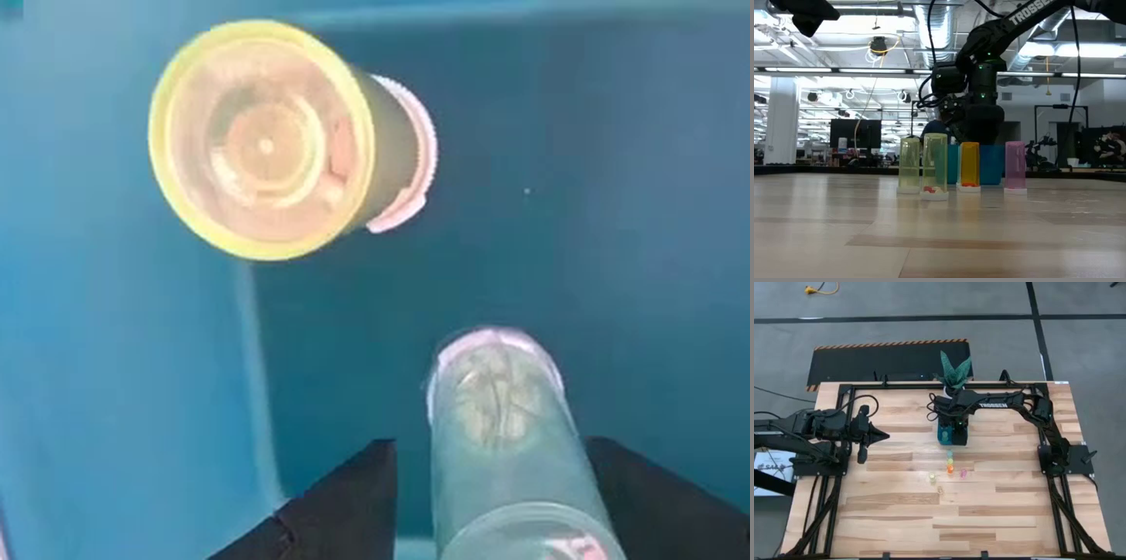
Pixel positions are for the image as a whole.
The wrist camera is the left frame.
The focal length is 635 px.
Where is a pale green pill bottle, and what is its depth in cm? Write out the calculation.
Position in the image: (517, 494)
Endpoints: (434, 526), (590, 470)
Span in pixels = sqrt((590 - 434)^2 + (526 - 470)^2) = 166 px
Actual span ≈ 2.2 cm
Depth = focal length * actual span / span in pixels = 635 * 2.2 / 166 = 8.4 cm
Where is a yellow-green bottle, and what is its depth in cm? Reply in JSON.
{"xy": [273, 134], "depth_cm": 6.0}
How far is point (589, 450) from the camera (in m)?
0.102
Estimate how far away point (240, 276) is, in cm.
12.7
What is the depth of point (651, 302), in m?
0.122
